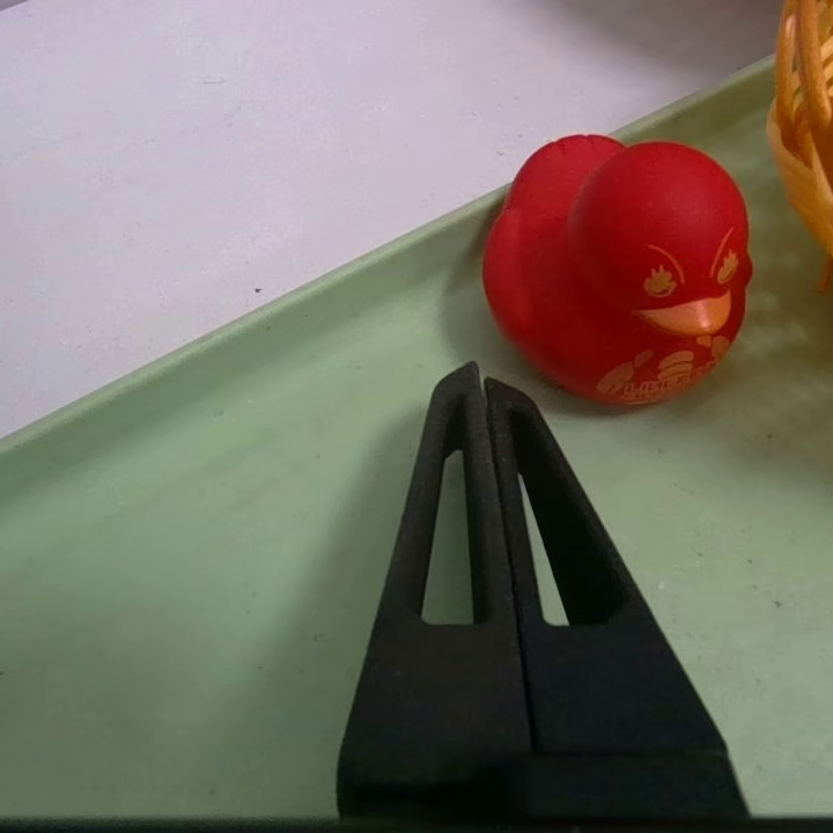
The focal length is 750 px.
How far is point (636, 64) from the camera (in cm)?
18.9
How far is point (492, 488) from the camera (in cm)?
12.3
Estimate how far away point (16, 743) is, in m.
0.111
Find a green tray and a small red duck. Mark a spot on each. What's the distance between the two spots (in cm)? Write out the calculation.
Green tray: pixel (56, 643), depth ≈ 11.8 cm
Small red duck: pixel (617, 270), depth ≈ 10.8 cm
Difference across the image ≈ 10.4 cm
Depth difference = 11.8 - 10.8 = 1.0 cm
Straight-line distance = sqrt(difference across the image^2 + depth difference^2) = sqrt(10.4^2 + 1.0^2) = 10.4 cm
